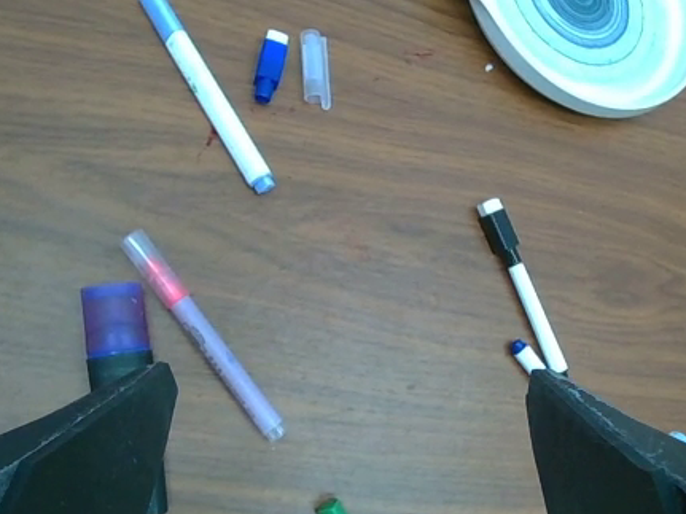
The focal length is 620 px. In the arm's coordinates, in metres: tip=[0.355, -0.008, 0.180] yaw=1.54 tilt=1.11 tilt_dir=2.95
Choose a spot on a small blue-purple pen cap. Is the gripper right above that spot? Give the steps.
Small blue-purple pen cap: pixel (112, 306)
Where the gripper would land: (258, 406)
Offset right in the image ~ -0.068 m
Offset up in the image ~ 0.043 m
Image right, in the arm's axes = (cos(yaw), sin(yaw)) = (cos(1.54), sin(1.54)) = (0.031, 1.000)
Image up, in the arm's axes = (-sin(yaw), cos(yaw)) = (-1.000, 0.031)
Move = offset right * image right + offset up * image up = -0.068 * (0.031, 1.000) + 0.043 * (-1.000, 0.031) = (-0.045, -0.067) m
Target = tip + move = (0.355, -0.008) + (-0.045, -0.067) = (0.310, -0.075) m
Distance to move = sqrt((-0.045)**2 + (-0.067)**2) = 0.081 m
Lined up (within 0.02 m)? 0.081 >= 0.02, so no
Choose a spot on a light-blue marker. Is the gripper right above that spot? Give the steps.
Light-blue marker: pixel (239, 145)
Where the gripper would land: (258, 406)
Offset right in the image ~ -0.016 m
Offset up in the image ~ 0.132 m
Image right, in the arm's axes = (cos(yaw), sin(yaw)) = (cos(1.54), sin(1.54)) = (0.031, 1.000)
Image up, in the arm's axes = (-sin(yaw), cos(yaw)) = (-1.000, 0.031)
Move = offset right * image right + offset up * image up = -0.016 * (0.031, 1.000) + 0.132 * (-1.000, 0.031) = (-0.132, -0.012) m
Target = tip + move = (0.355, -0.008) + (-0.132, -0.012) = (0.223, -0.020) m
Distance to move = sqrt((-0.132)**2 + (-0.012)**2) = 0.133 m
Lined up (within 0.02 m)? 0.133 >= 0.02, so no
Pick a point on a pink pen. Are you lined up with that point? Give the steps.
Pink pen: pixel (137, 245)
Where the gripper would land: (258, 406)
Offset right in the image ~ -0.060 m
Offset up in the image ~ 0.073 m
Image right, in the arm's axes = (cos(yaw), sin(yaw)) = (cos(1.54), sin(1.54)) = (0.031, 1.000)
Image up, in the arm's axes = (-sin(yaw), cos(yaw)) = (-1.000, 0.031)
Move = offset right * image right + offset up * image up = -0.060 * (0.031, 1.000) + 0.073 * (-1.000, 0.031) = (-0.075, -0.058) m
Target = tip + move = (0.355, -0.008) + (-0.075, -0.058) = (0.280, -0.066) m
Distance to move = sqrt((-0.075)**2 + (-0.058)**2) = 0.095 m
Lined up (within 0.02 m)? 0.095 >= 0.02, so no
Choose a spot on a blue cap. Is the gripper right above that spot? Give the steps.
Blue cap: pixel (155, 3)
Where the gripper would land: (258, 406)
Offset right in the image ~ -0.063 m
Offset up in the image ~ 0.202 m
Image right, in the arm's axes = (cos(yaw), sin(yaw)) = (cos(1.54), sin(1.54)) = (0.031, 1.000)
Image up, in the arm's axes = (-sin(yaw), cos(yaw)) = (-1.000, 0.031)
Move = offset right * image right + offset up * image up = -0.063 * (0.031, 1.000) + 0.202 * (-1.000, 0.031) = (-0.204, -0.057) m
Target = tip + move = (0.355, -0.008) + (-0.204, -0.057) = (0.151, -0.065) m
Distance to move = sqrt((-0.204)**2 + (-0.057)**2) = 0.212 m
Lined up (within 0.02 m)? 0.212 >= 0.02, so no
